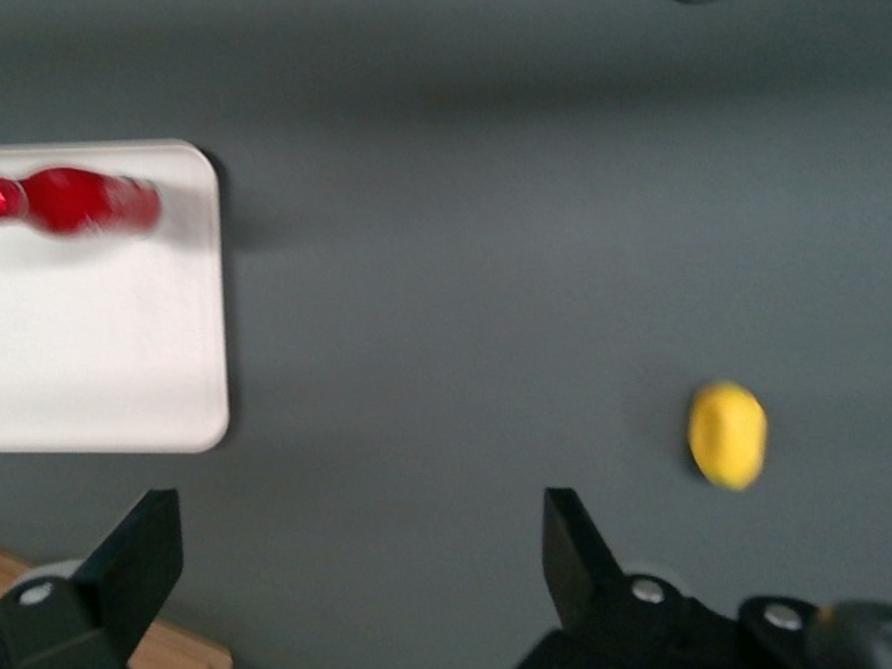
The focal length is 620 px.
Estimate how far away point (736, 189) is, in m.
0.515
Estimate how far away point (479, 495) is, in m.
0.543
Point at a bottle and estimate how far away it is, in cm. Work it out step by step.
Location: (64, 201)
Opposite edges: (59, 168), (59, 235)
Span in the image = 235 − 168 = 67 px
Real span ≈ 4.4 cm
Distance = focal length × real span ÷ span in the image = 620 × 4.4 ÷ 67 = 40.7 cm
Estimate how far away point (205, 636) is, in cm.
56.3
